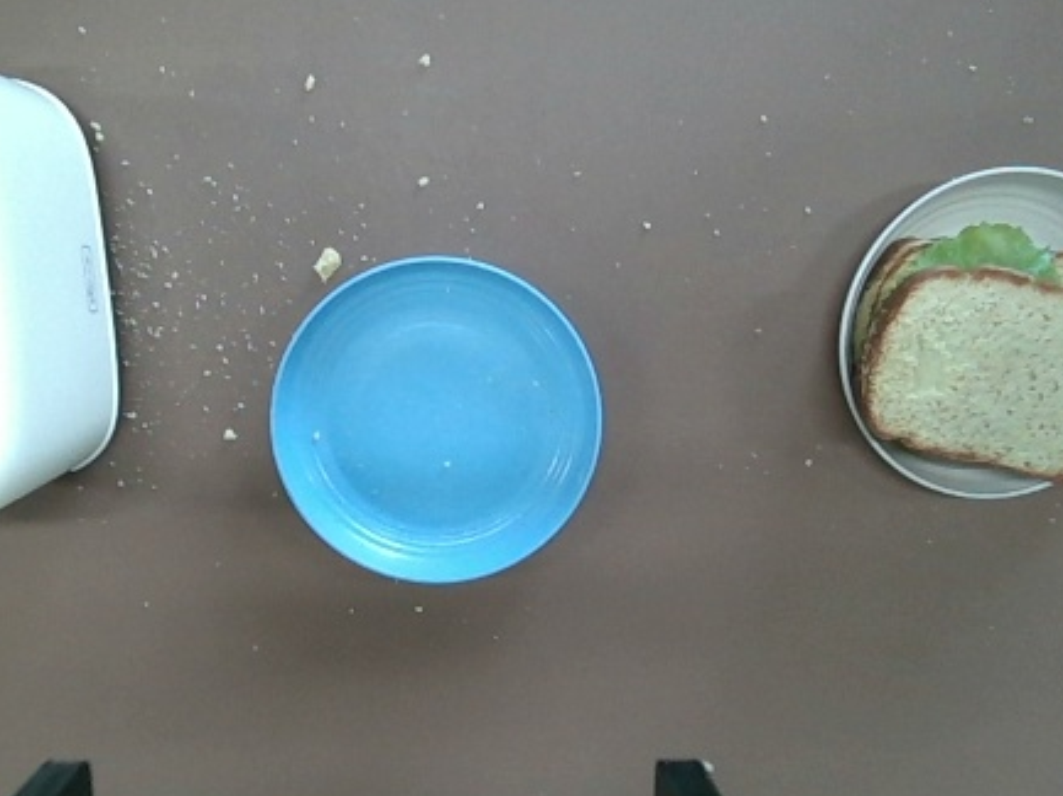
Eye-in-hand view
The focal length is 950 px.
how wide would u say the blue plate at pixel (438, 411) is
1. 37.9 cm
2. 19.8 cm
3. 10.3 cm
2
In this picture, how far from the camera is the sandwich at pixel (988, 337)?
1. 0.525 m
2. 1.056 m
1
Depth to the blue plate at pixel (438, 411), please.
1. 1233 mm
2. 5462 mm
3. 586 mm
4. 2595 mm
3
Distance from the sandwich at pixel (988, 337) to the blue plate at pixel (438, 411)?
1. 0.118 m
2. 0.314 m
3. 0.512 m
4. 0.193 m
2
